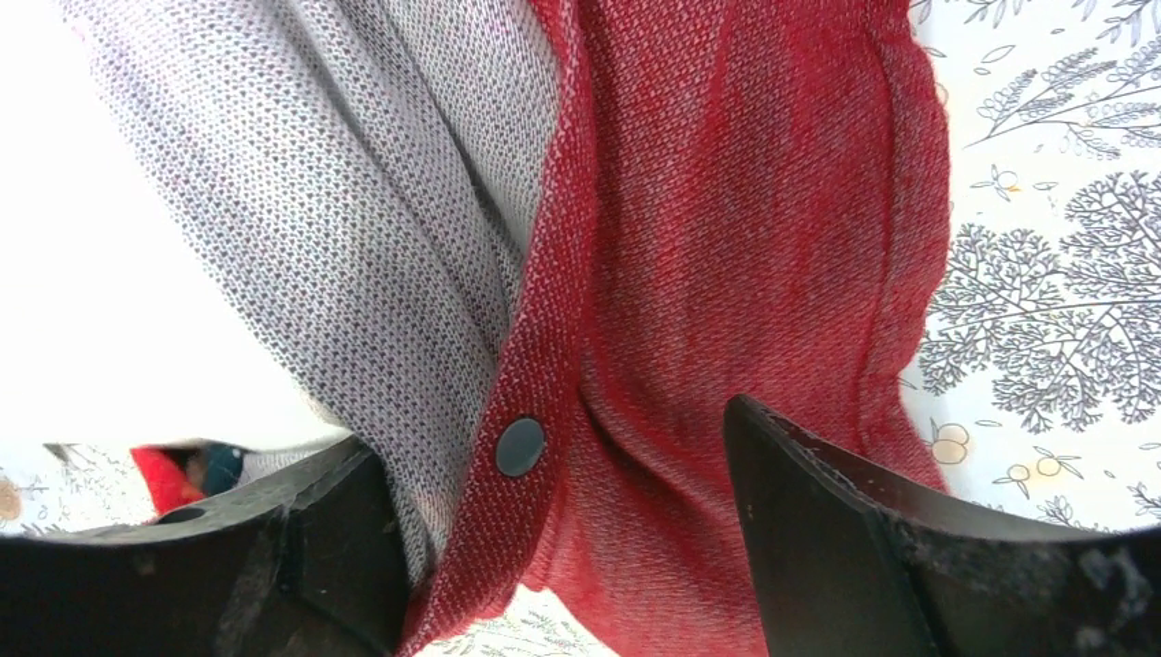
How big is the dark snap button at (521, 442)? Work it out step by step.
True span ≈ 1.2 cm
Edges: (502, 472), (537, 420)
Span in the image = sqrt((537 - 502)^2 + (472 - 420)^2) = 63 px
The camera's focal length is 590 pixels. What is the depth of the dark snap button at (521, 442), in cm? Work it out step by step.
Distance = focal length * true span / span in the image = 590 * 1.2 / 63 = 11.2 cm
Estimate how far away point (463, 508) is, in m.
0.109
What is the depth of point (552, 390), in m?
0.120
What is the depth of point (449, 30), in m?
0.116
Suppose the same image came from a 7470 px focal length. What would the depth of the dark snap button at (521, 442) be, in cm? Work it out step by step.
Distance = focal length * true span / span in the image = 7470 * 1.2 / 63 = 142.3 cm
